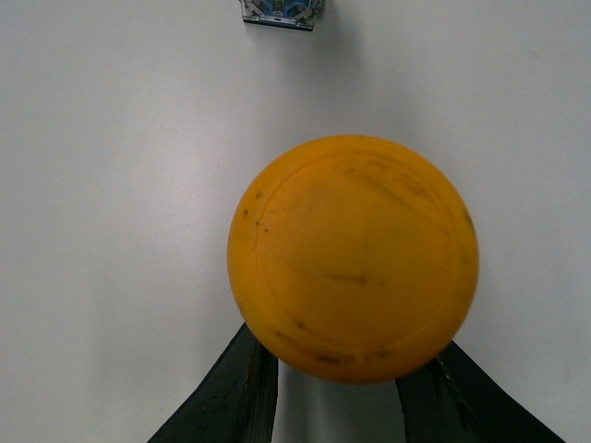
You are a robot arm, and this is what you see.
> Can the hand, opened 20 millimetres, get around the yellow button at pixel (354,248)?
no
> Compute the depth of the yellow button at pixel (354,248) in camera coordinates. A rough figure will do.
0.06 metres
